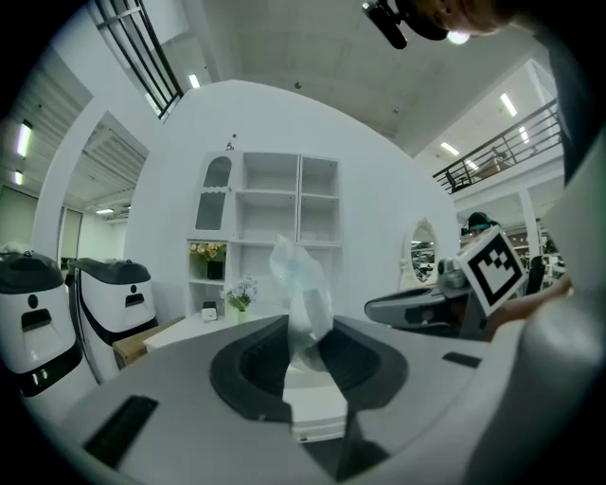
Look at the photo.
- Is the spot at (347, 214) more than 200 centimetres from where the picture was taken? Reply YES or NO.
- NO
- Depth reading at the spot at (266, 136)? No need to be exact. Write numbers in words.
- one hundred thirteen centimetres
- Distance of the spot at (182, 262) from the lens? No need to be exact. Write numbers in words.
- ninety-four centimetres
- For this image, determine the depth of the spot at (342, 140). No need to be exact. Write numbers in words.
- one hundred twenty-three centimetres
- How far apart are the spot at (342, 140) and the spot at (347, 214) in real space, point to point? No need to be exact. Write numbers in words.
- eighty centimetres
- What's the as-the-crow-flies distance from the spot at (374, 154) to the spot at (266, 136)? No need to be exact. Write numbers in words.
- one hundred ten centimetres
